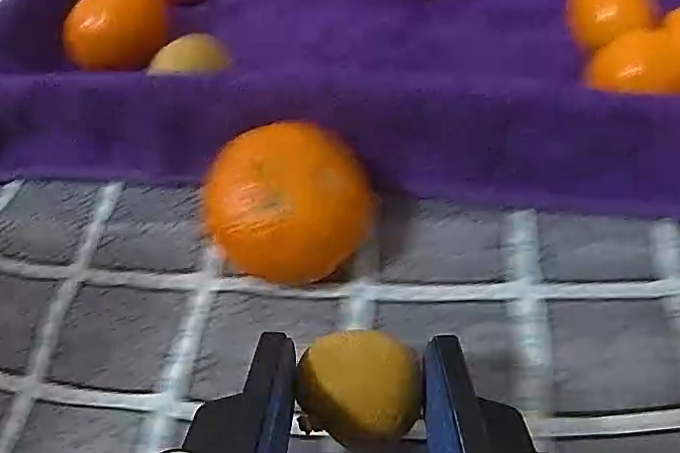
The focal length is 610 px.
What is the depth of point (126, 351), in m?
0.15
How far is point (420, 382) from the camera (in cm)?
11.5
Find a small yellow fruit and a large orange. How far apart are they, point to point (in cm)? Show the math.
Small yellow fruit: pixel (360, 388), depth ~ 10.9 cm
Large orange: pixel (289, 203), depth ~ 14.1 cm
Gap across the image ~ 3.8 cm
Depth gap = 14.1 - 10.9 = 3.2 cm
Straight-line distance = sqrt(gap across the image**2 + depth gap**2) = sqrt(3.8**2 + 3.2**2) = 5.0 cm
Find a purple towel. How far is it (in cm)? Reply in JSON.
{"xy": [447, 138], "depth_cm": 15.6}
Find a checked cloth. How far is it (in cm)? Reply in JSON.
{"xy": [645, 317], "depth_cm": 14.0}
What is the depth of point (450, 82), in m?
0.15
